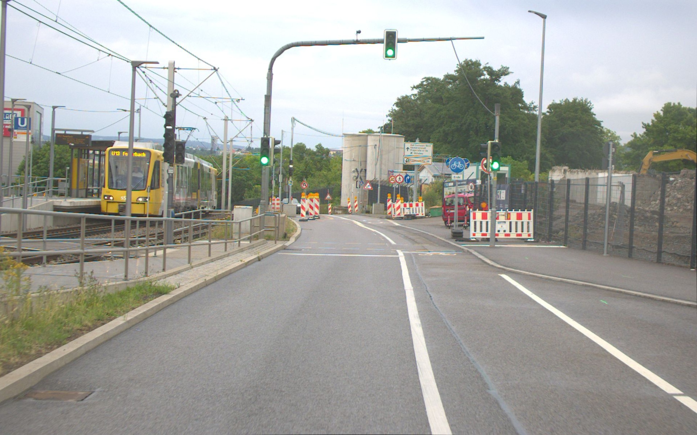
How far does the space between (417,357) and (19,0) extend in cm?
1049

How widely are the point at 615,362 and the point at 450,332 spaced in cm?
251

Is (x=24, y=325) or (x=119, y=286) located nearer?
(x=24, y=325)

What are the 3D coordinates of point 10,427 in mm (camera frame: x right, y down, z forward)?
(-2158, 1372, 7989)

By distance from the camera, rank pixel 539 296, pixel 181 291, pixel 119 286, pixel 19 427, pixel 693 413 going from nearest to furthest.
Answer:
1. pixel 19 427
2. pixel 693 413
3. pixel 119 286
4. pixel 181 291
5. pixel 539 296

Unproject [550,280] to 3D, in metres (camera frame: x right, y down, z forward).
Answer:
(3.69, 1.20, 22.43)

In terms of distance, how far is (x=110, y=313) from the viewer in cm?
1361

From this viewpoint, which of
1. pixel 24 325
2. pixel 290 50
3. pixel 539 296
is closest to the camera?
pixel 24 325

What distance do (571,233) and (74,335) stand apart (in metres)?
29.3

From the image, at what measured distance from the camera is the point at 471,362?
11.2m

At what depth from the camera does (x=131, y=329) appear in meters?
13.3

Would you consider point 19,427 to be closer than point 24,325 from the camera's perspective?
Yes

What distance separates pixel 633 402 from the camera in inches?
361

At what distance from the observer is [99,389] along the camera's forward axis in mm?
9611

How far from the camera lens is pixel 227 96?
5621 cm

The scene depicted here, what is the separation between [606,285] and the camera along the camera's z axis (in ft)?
67.6

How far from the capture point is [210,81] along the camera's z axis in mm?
56204

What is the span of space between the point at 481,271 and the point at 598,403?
1561 cm

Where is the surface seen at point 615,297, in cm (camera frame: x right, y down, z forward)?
(407, 127, 1882)

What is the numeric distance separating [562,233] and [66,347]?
30.6 m

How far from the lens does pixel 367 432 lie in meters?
7.97

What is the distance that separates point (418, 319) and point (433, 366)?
401 centimetres

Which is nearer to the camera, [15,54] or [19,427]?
[19,427]
